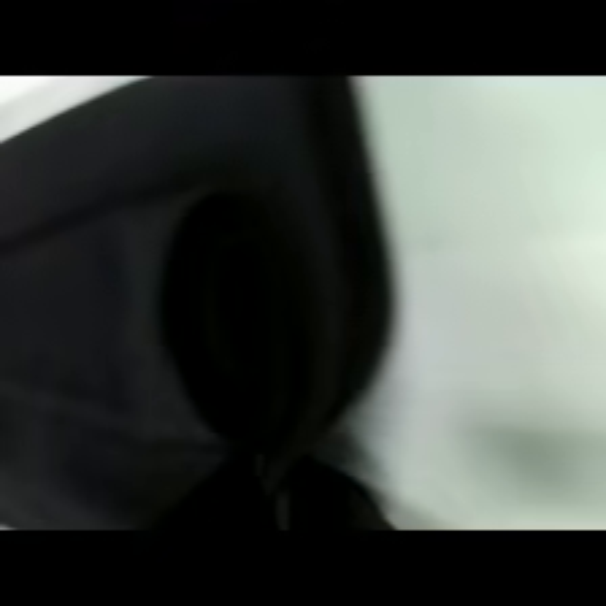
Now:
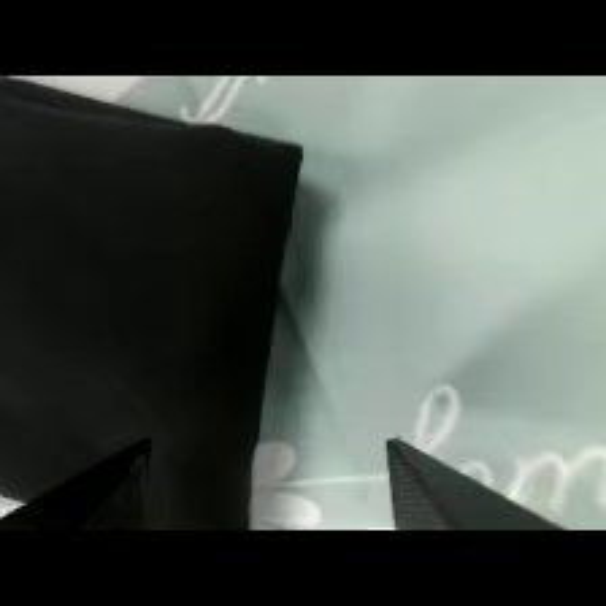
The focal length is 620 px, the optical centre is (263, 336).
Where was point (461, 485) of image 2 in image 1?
on the gripper
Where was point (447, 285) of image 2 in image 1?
out of view
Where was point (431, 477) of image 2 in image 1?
on the gripper
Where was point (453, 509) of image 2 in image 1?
on the gripper
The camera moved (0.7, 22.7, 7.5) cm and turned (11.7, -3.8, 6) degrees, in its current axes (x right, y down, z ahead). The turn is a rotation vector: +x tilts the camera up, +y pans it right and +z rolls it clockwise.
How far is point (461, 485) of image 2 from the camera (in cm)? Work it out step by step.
Same point in image 1: it moves with the camera, so can't triangulate
Estimated depth ≈ 15.5 cm
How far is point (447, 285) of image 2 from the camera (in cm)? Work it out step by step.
Same point in image 1: out of view, so can't triangulate
Estimated depth ≈ 15.9 cm
